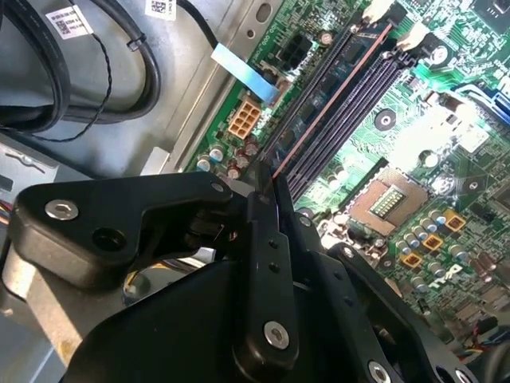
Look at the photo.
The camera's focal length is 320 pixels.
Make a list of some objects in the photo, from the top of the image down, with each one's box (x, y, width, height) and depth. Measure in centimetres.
green motherboard: [187, 0, 323, 342]; 19.2 cm
thick black cable: [0, 0, 71, 132]; 13.1 cm
thick black cable: [30, 0, 131, 124]; 17.5 cm
blue and white wire: [454, 84, 56, 40]; 16.1 cm

